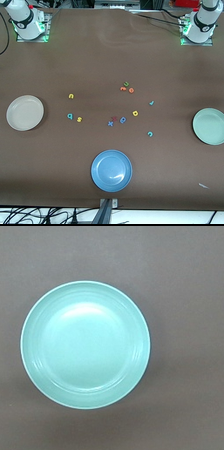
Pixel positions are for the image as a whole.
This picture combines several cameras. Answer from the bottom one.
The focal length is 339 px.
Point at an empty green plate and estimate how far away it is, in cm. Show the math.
Location: (85, 345)
Edge pixels: (20, 345), (150, 345)
Apparent size = 150 - 20 = 130 px
Physical size: about 19.8 cm
Distance from the camera = focal length * physical size / apparent size = 339 * 19.8 / 130 = 51.6 cm
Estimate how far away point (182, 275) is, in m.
0.53
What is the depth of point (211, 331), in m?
0.54
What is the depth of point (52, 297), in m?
0.51
